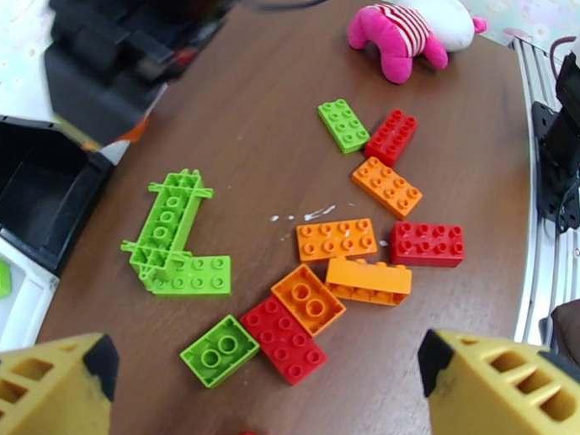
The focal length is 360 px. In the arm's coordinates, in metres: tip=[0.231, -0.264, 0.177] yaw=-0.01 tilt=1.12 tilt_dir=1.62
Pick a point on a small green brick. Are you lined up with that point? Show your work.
Small green brick: pixel (346, 129)
Spot straight below the gripper: (287, 393)
Error right in the picture ≈ 0.072 m
Error up in the picture ≈ 0.244 m
Picture right, in the arm's axes = (cos(yaw), sin(yaw)) = (cos(-0.01), sin(-0.01)) = (1.000, -0.010)
Picture up, in the arm's axes = (-sin(yaw), cos(yaw)) = (0.010, 1.000)
Move = error right · picture right + error up · picture up = 0.072 · (1.000, -0.010) + 0.244 · (0.010, 1.000) = (0.074, 0.243) m
New position = tip + move = (0.231, -0.264) + (0.074, 0.243) = (0.305, -0.021) m
Length of the move = √(0.074² + 0.243²) = 0.254 m
Lined up (within 0.02 m)? 0.254 ≥ 0.02, so no
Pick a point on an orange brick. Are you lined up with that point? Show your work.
Orange brick: pixel (374, 177)
Spot straight below the gripper: (287, 393)
Error right in the picture ≈ 0.088 m
Error up in the picture ≈ 0.183 m
Picture right, in the arm's axes = (cos(yaw), sin(yaw)) = (cos(-0.01), sin(-0.01)) = (1.000, -0.010)
Picture up, in the arm's axes = (-sin(yaw), cos(yaw)) = (0.010, 1.000)
Move = error right · picture right + error up · picture up = 0.088 · (1.000, -0.010) + 0.183 · (0.010, 1.000) = (0.090, 0.182) m
New position = tip + move = (0.231, -0.264) + (0.090, 0.182) = (0.321, -0.082) m
Length of the move = √(0.090² + 0.182²) = 0.203 m
Lined up (within 0.02 m)? 0.203 ≥ 0.02, so no
